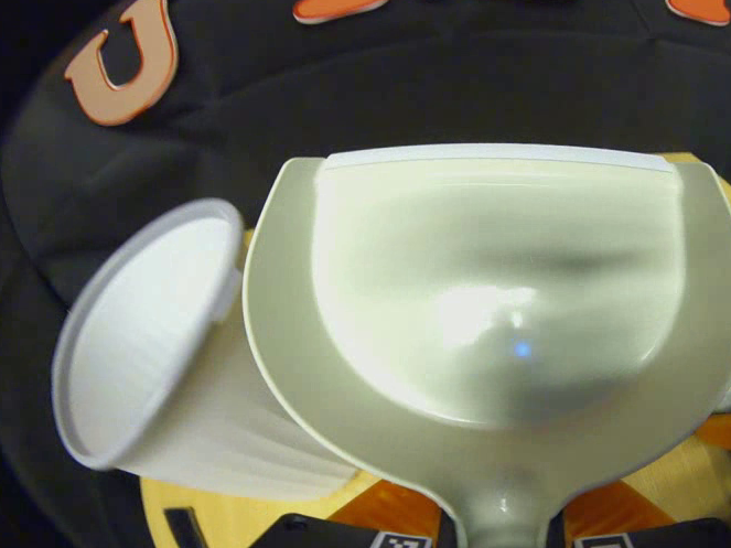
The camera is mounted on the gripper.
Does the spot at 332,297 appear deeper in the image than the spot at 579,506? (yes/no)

yes

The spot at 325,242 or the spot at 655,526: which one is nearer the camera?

spot at 655,526

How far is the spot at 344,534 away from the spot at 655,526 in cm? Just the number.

8.3

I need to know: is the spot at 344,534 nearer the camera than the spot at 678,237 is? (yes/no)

yes

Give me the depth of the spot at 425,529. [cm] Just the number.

7.2

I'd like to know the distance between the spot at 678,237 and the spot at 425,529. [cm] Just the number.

16.0

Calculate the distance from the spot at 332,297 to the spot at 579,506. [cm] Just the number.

13.2

